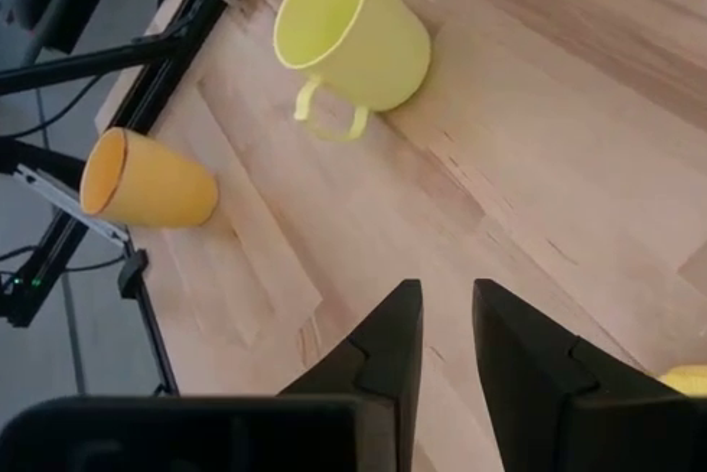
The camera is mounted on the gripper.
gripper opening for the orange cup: 3 in
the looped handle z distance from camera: 13 in
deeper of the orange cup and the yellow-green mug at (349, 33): The orange cup
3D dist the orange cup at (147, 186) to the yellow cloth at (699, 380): 17 in
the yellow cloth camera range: 8 in
